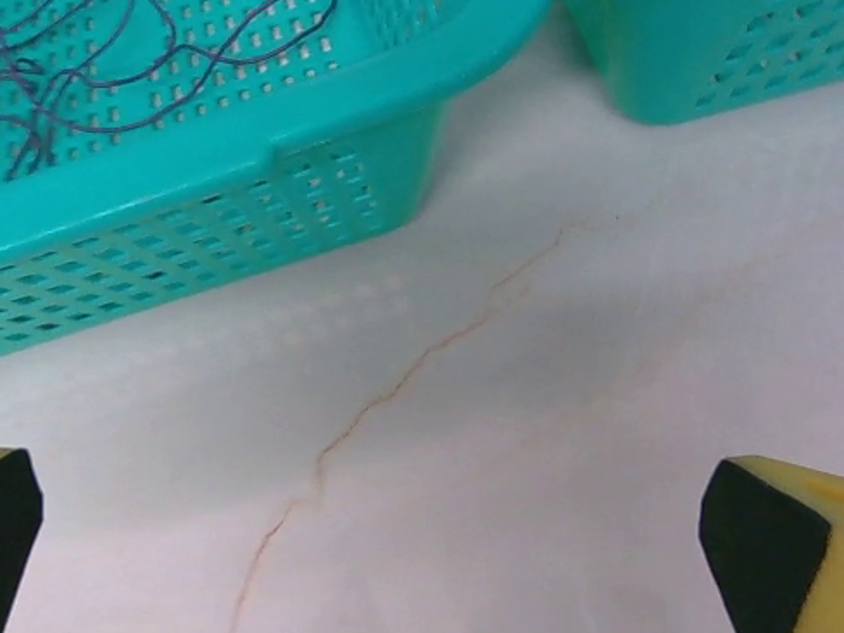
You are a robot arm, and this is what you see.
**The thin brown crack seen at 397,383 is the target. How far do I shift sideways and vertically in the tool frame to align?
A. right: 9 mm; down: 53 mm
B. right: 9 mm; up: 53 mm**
A. right: 9 mm; down: 53 mm

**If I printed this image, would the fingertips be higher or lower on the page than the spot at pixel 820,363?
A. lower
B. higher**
A. lower

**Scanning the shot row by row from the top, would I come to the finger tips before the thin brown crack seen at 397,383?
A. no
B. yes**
A. no

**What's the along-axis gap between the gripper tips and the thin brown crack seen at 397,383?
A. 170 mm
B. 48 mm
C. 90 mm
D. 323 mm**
C. 90 mm

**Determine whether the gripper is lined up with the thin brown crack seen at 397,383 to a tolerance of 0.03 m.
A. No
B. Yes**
A. No

